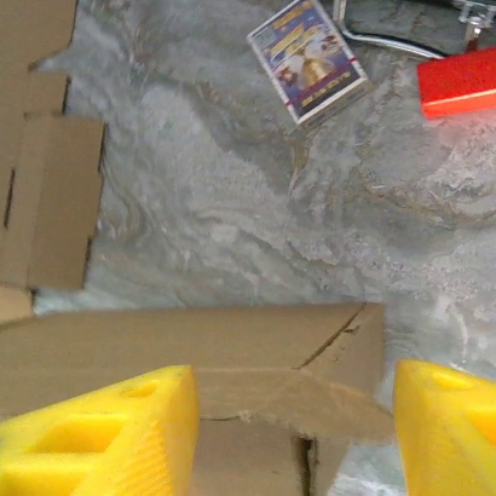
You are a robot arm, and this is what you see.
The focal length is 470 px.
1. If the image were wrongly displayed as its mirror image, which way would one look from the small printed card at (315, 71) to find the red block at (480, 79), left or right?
left
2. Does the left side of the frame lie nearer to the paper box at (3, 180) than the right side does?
yes
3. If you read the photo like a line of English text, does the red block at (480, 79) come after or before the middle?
after
